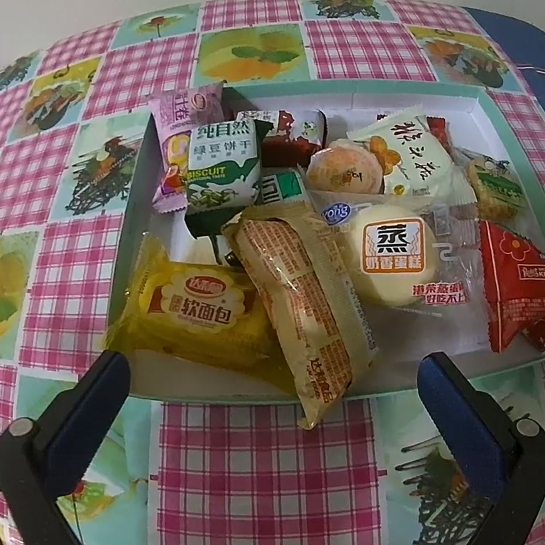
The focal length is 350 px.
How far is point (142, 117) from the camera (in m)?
0.301
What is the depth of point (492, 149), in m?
0.244
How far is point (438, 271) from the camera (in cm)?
14.8
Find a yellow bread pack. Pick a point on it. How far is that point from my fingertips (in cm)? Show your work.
Where the fingertips would meet: pixel (273, 346), depth ≈ 12.9 cm
Yellow bread pack: pixel (200, 313), depth ≈ 16.5 cm
Ahead = object depth - fingertip depth = 16.5 - 12.9 = 3.6 cm
Right of the fingertips ≈ -3.5 cm
Down from the fingertips ≈ -0.6 cm
Distance = √(ahead² + right² + down²) = √(3.6² + (-3.5)² + (-0.6)²) = 5.1 cm
